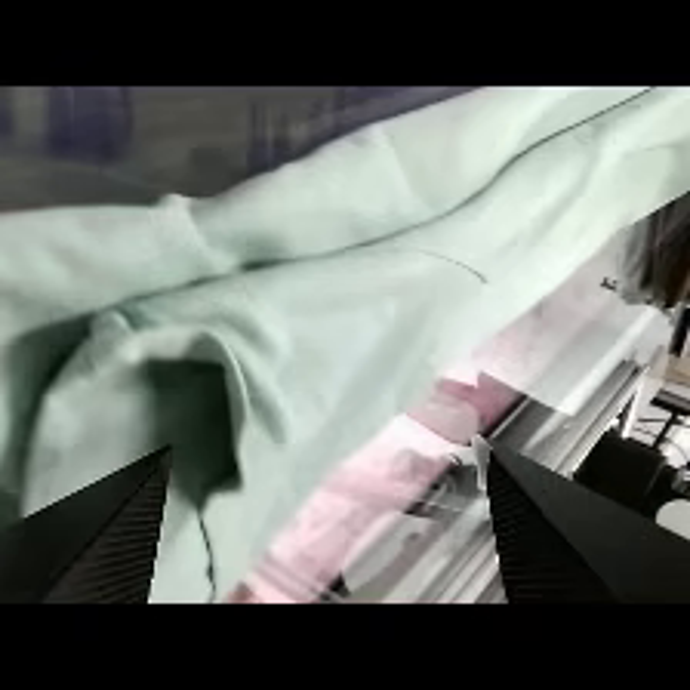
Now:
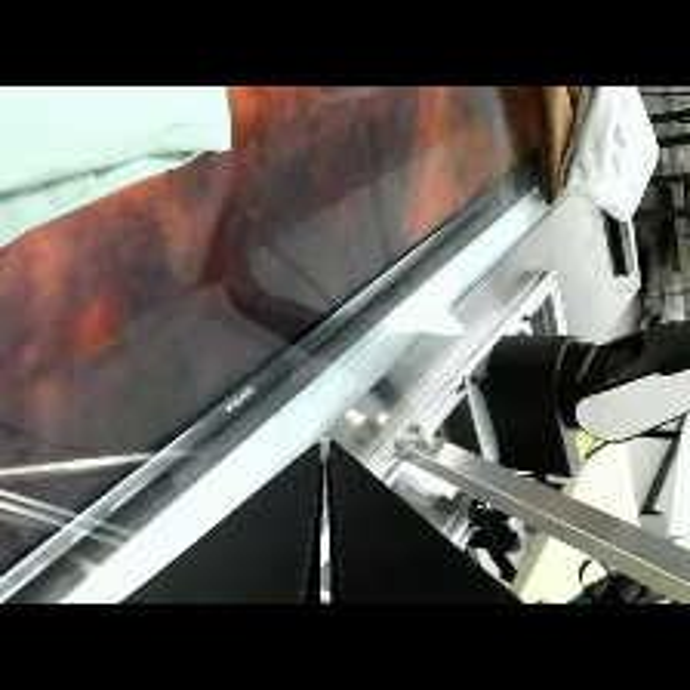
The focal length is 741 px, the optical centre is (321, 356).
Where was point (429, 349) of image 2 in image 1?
[552, 446]
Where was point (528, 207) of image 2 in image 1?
[651, 313]
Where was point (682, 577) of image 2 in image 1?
out of view
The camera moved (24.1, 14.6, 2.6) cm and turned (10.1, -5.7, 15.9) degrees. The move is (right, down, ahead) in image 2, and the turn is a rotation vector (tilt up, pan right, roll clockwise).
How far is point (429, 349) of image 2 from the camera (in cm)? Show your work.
Same point in image 1: (552, 446)
Lens distortion: small
Without the rotation = (552, 446) rotated by (-10.1, 5.7, -15.9) degrees = (680, 504)
Shift in x = 680 - 429 = 251 px
Pixels from centre = 680 - 321 = 359 px
Depth = (focal length * move right - pixels from centre * move ahead) / shift = (741 * 24.1 - 359 * 2.6) / 251 = (17858.1 - 933.4) / 251 = 16924.7 / 251 = 67.4 cm
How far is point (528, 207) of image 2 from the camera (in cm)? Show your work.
Same point in image 1: (651, 313)
Lens distortion: small
Without the rotation = (651, 313) rotated by (-10.1, 5.7, -15.9) degrees = (733, 340)
Shift in x = 733 - 528 = 205 px
Pixels from centre = 733 - 321 = 412 px
Depth = (focal length * move right - pixels from centre * move ahead) / shift = (741 * 24.1 - 412 * 2.6) / 205 = (17858.1 - 1071.2) / 205 = 16786.9 / 205 = 81.9 cm
